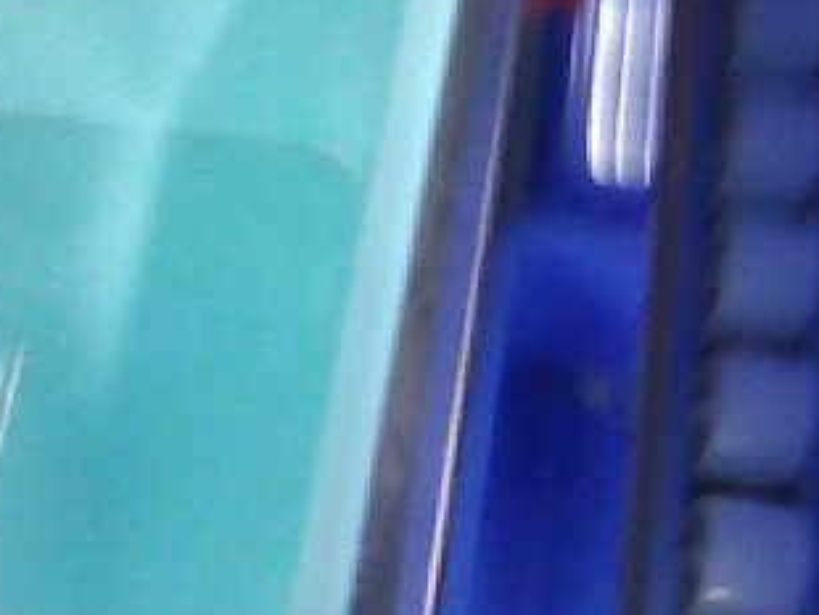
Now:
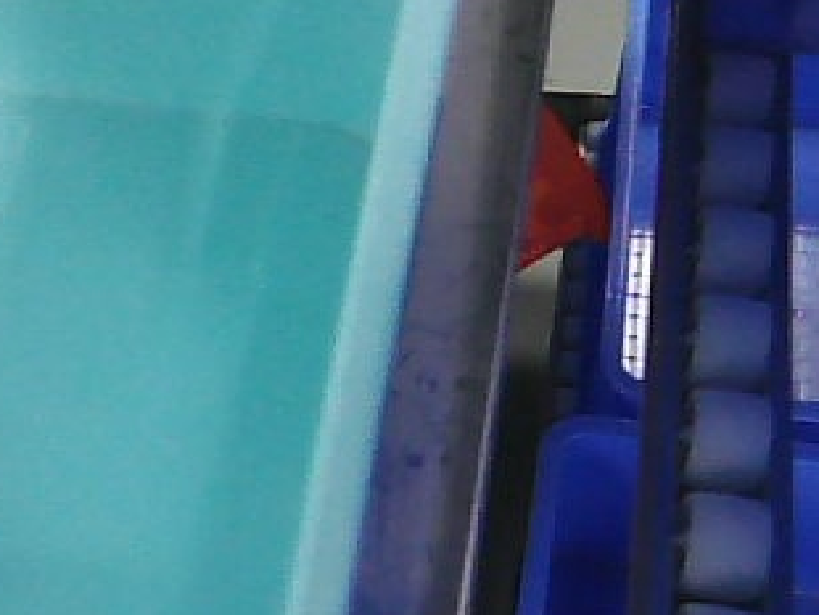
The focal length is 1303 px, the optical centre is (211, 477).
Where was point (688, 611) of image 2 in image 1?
[707, 505]
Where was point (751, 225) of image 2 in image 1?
[798, 4]
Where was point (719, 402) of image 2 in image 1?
[753, 236]
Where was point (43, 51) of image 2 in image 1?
out of view
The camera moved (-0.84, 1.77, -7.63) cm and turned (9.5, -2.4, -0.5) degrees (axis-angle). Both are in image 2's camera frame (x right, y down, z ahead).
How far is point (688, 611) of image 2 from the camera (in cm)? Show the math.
In image 1: (707, 505)
Lens distortion: small
Without the rotation = (707, 505) rotated by (-9.5, 2.4, 0.5) degrees = (779, 731)
Disparity in y = 731 - 611 = 120 px
Pixels from centre = 731 - 477 = 254 px
Depth = (focal length * move down - pixels from centre * move ahead) / disparity = (1303 * 1.77 - 254 * (-7.63)) / 120 = (2306.31 - (-1938.02)) / 120 = 4244.33 / 120 = 35.4 cm
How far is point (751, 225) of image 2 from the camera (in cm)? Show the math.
In image 1: (798, 4)
Lens distortion: small
Without the rotation = (798, 4) rotated by (-9.5, 2.4, 0.5) degrees = (840, 235)
Disparity in x = 840 - 751 = 89 px
Pixels from centre = 840 - 211 = 629 px
Depth = (focal length * move right - pixels from centre * move ahead) / disparity = (1303 * (-0.84) - 629 * (-7.63)) / 89 = (-1094.52 - (-4799.27)) / 89 = 3704.75 / 89 = 41.6 cm
